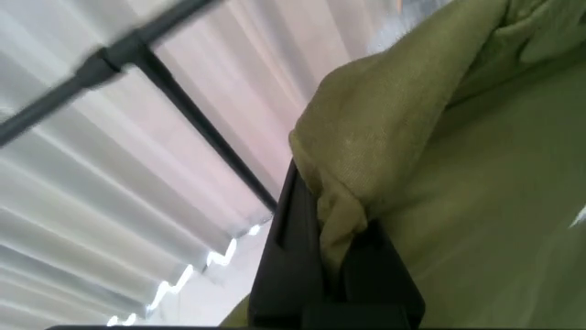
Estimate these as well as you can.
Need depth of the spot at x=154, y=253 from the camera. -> 58.1in
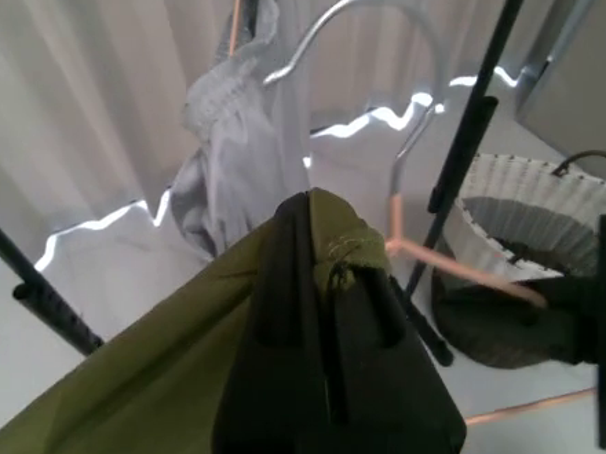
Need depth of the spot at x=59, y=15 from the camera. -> 38.6in
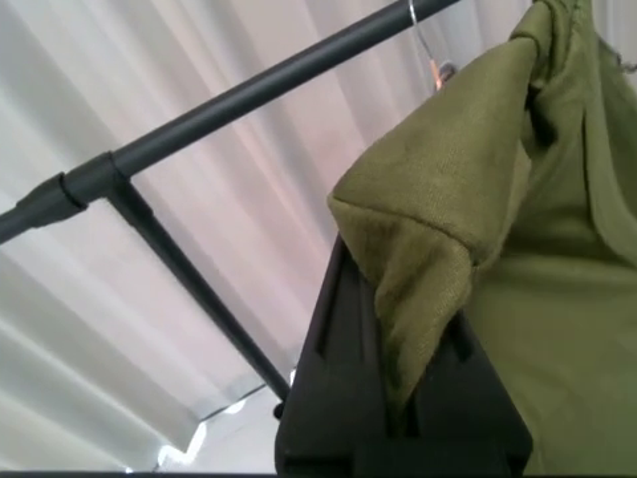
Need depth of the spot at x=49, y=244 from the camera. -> 43.8in
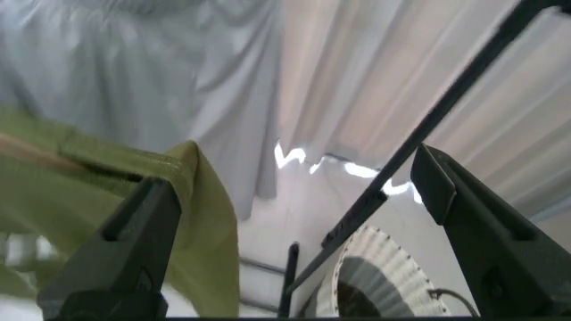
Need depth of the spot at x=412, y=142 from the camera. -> 17.5in
